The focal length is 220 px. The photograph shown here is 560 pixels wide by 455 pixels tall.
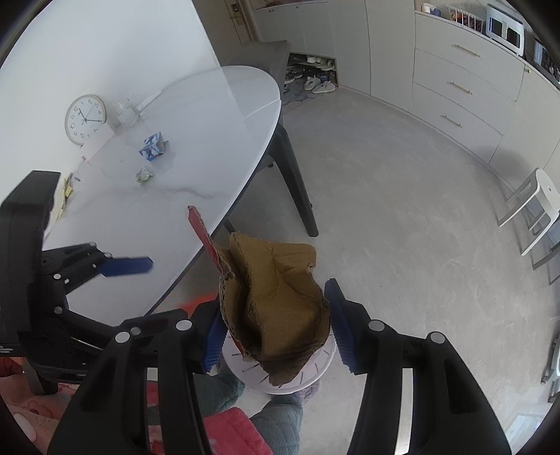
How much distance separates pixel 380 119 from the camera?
1.418 metres

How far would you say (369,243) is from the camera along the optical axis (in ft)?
3.236

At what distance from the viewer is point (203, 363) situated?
0.210 ft

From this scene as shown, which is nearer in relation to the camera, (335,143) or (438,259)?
(438,259)

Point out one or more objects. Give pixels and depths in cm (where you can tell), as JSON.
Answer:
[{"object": "white table", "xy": [196, 147], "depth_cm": 40.8}, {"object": "round clock", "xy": [84, 119]}, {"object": "blue printed carton", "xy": [153, 146], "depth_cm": 39.8}]

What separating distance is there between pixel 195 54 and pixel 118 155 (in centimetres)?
70.5

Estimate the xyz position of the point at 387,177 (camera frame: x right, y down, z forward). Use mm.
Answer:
(642, -312, 1144)

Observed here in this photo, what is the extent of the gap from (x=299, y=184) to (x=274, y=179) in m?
0.609

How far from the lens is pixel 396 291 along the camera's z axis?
84.7 cm

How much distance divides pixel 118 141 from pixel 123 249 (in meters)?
0.619

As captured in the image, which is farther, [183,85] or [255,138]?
[183,85]

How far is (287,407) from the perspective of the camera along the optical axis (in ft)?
1.719

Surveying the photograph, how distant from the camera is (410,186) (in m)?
1.083

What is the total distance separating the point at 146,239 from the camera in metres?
0.317

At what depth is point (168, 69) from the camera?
75.0 centimetres

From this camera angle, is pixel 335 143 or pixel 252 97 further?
pixel 335 143

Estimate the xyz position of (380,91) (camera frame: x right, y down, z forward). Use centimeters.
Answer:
(87.6, -119.9, 142.8)

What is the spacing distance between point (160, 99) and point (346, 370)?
4.698ft
